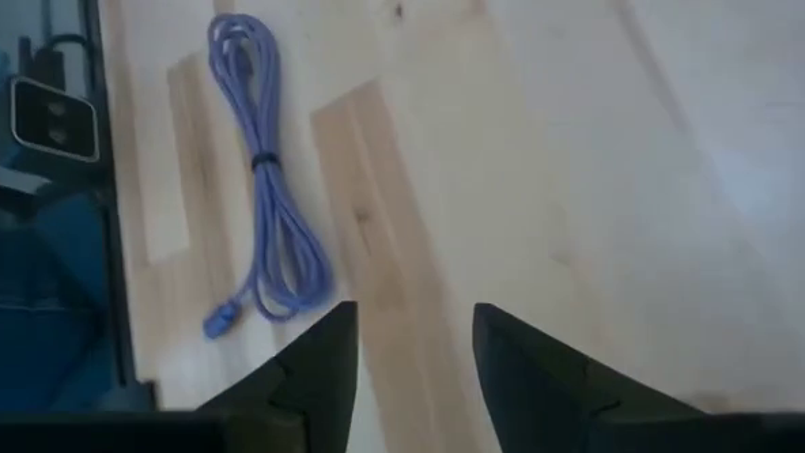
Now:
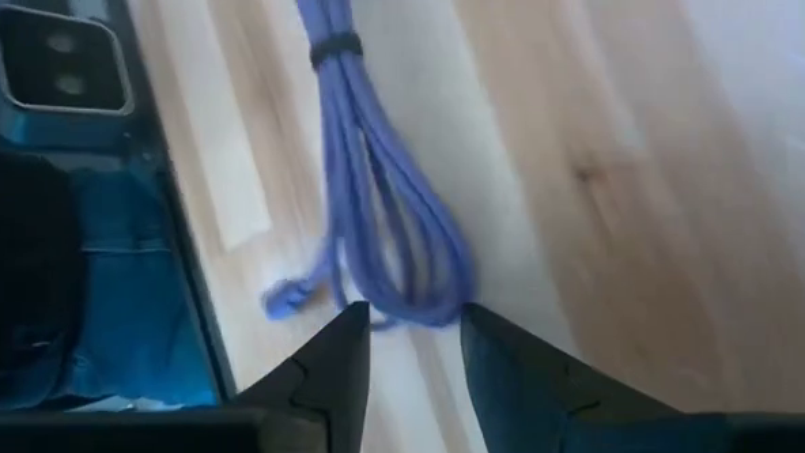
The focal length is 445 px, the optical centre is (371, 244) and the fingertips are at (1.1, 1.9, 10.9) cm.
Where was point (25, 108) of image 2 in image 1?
[21, 143]
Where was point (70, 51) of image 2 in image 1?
[62, 114]
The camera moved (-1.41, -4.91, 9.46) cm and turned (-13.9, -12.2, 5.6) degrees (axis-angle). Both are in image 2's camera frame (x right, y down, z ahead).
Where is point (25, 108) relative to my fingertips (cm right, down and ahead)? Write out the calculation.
Match in image 1: (21, 143)
Lens distortion: small
Corrected for the turn = (21, 143) rotated by (13.9, 12.2, -5.6) degrees = (123, 73)
Disparity in x = 123 − 25 = 98 px
Pixels from centre = 123 − 371 = -248 px
Depth = (focal length × move right − pixels from centre × move ahead) ÷ disparity = (445 × (-1.41) − (-248) × 9.46) ÷ 98 = (-627.45 − (-2346.08)) ÷ 98 = 1718.63 ÷ 98 = 17.5 cm
Right of the camera = (x − centre x) × depth ÷ focal length = (25 − 371) × 17.5 ÷ 445 = -13.6 cm
Down from the camera = (y − centre y) × depth ÷ focal length = (108 − 244) × 17.5 ÷ 445 = -5.3 cm
Offset = (right, down, depth) − fingertips = (-13.6, -5.3, 17.5) − (1.1, 1.9, 10.9) = (-14.7, -7.2, 6.6) cm
Between the fingers? no
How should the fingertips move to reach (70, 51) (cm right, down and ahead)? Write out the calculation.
Match in image 1: (62, 114)
Lens distortion: small
Corrected for the turn = (62, 114) rotated by (13.9, 12.2, -5.6) degrees = (150, 37)
Disparity in x = 150 − 70 = 80 px
Pixels from centre = 150 − 371 = -221 px
Depth = (focal length × move right − pixels from centre × move ahead) ÷ disparity = (445 × (-1.41) − (-221) × 9.46) ÷ 80 = (-627.45 − (-2090.66)) ÷ 80 = 1463.21 ÷ 80 = 18.3 cm
Right of the camera ≈ -12.6 cm
Down from the camera ≈ -8.0 cm
Offset = (right, down, depth) − fingertips = (-12.6, -8.0, 18.3) − (1.1, 1.9, 10.9) = (-13.7, -9.9, 7.4) cm
Between the fingers? no
